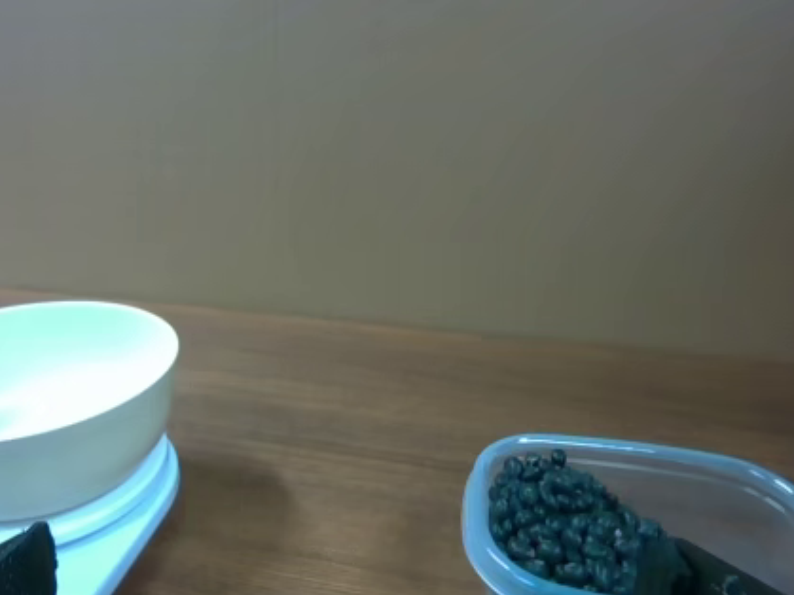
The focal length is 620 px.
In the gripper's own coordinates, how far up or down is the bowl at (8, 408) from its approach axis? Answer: down by 13.2 centimeters
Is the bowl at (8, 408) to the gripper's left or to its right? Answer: left
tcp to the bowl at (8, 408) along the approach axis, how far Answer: 26.5 centimeters
